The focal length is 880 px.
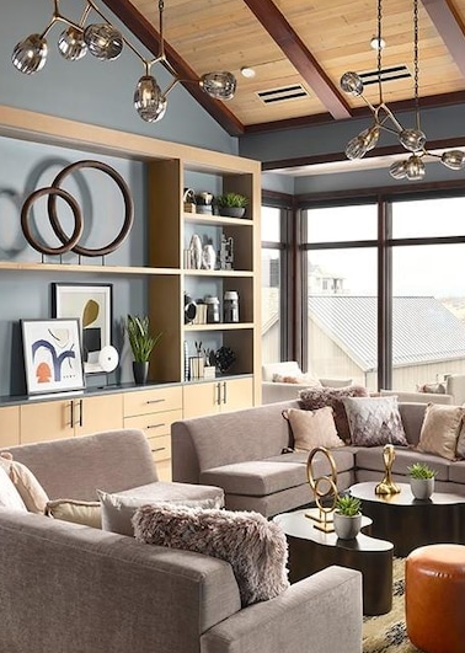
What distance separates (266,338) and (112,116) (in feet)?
12.7

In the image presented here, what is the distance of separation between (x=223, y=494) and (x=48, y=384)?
2.05 metres

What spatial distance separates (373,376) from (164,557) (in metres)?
7.64

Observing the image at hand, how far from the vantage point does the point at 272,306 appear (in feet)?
33.9

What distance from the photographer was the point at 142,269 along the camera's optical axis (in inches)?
281

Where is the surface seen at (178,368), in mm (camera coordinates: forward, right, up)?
(7445, -454, -353)

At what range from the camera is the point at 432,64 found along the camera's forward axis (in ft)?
23.3

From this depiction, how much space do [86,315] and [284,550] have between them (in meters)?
4.61

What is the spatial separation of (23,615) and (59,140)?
436cm

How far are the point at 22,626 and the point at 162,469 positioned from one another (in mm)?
4303

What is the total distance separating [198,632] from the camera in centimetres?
247

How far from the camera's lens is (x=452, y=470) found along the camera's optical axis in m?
5.59

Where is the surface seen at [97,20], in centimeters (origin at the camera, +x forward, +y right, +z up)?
(728, -113, 257)

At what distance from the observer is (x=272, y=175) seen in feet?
32.9

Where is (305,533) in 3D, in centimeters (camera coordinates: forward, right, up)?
(418, 34, -97)

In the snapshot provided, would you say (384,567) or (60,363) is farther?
(60,363)

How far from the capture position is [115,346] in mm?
7354

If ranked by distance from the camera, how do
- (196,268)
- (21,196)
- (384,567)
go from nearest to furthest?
(384,567) < (21,196) < (196,268)

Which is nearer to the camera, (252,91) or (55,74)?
(55,74)

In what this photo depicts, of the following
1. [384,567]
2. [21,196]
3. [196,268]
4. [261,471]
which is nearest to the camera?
[384,567]

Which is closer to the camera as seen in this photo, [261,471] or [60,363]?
[261,471]

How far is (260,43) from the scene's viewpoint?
7.33 m

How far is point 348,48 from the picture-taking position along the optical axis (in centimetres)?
713
